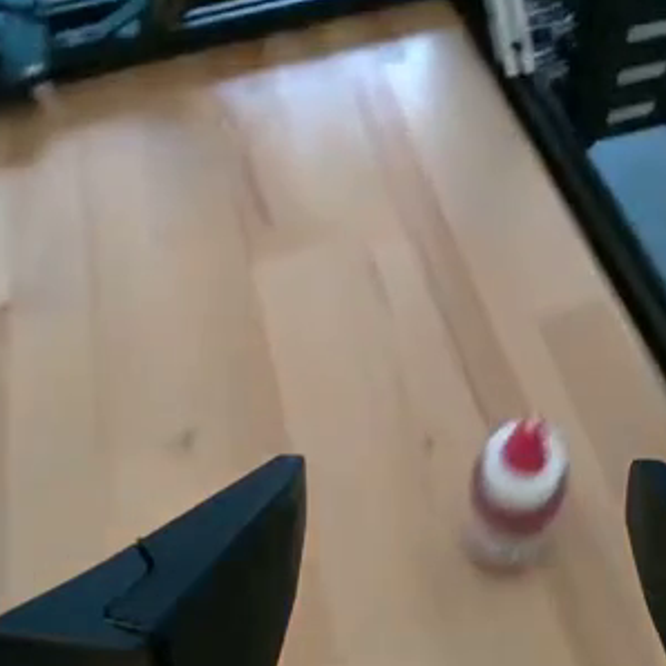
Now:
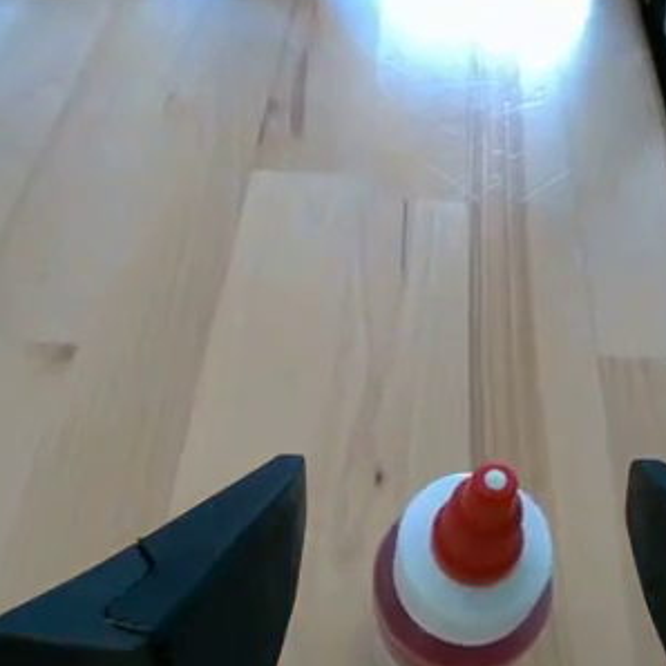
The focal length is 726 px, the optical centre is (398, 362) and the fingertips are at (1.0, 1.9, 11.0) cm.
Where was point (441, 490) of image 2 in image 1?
[501, 435]
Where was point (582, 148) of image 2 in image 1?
[471, 171]
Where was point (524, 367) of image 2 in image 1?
[491, 343]
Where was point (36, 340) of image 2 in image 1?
[166, 436]
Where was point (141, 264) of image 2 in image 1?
[208, 359]
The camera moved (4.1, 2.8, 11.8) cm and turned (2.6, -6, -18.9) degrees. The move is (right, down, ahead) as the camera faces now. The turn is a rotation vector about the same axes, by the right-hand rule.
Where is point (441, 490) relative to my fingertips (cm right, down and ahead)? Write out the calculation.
Same point in image 1: (501, 435)
Lens distortion: small
Without the rotation = (501, 435) rotated by (-2.6, 6, 18.9) degrees = (544, 512)
Parallax in x = 544 − 441 = 103 px
Pixels from centre = 544 − 398 = 146 px
Depth = (focal length × move right − pixels from centre × move ahead) ÷ parallax = (726 × 4.1 − 146 × 11.8) ÷ 103 = (2976.6 − 1722.8) ÷ 103 = 1253.8 ÷ 103 = 12.2 cm
Right of the camera = (x − centre x) × depth ÷ focal length = (441 − 398) × 12.2 ÷ 726 = 0.7 cm
Down from the camera = (y − centre y) × depth ÷ focal length = (490 − 362) × 12.2 ÷ 726 = 2.2 cm
From the fingertips = (right, down, depth) − fingertips = (0.7, 2.2, 12.2) − (1.0, 1.9, 11.0) = (-0.3, 0.3, 1.2) cm
Between the fingers? maybe
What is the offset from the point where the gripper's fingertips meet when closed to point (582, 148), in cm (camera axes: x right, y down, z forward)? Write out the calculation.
Same point in image 1: (471, 171)
Lens distortion: small
Without the rotation = (471, 171) rotated by (-2.6, 6, 18.9) degrees = (600, 248)
Parallax in y = 248 − 148 = 100 px
Pixels from centre = 248 − 362 = -114 px
Depth = (focal length × move down − pixels from centre × move ahead) ÷ parallax = (726 × 2.8 − (-114) × 11.8) ÷ 100 = (2032.8 − (-1345.2)) ÷ 100 = 3378 ÷ 100 = 33.8 cm
Right of the camera = (x − centre x) × depth ÷ focal length = (582 − 398) × 33.8 ÷ 726 = 8.6 cm
Down from the camera = (y − centre y) × depth ÷ focal length = (148 − 362) × 33.8 ÷ 726 = -10.0 cm
From the fingertips = (right, down, depth) − fingertips = (8.6, -10.0, 33.8) − (1.0, 1.9, 11.0) = (7.6, -11.9, 22.8) cm
Between the fingers? no
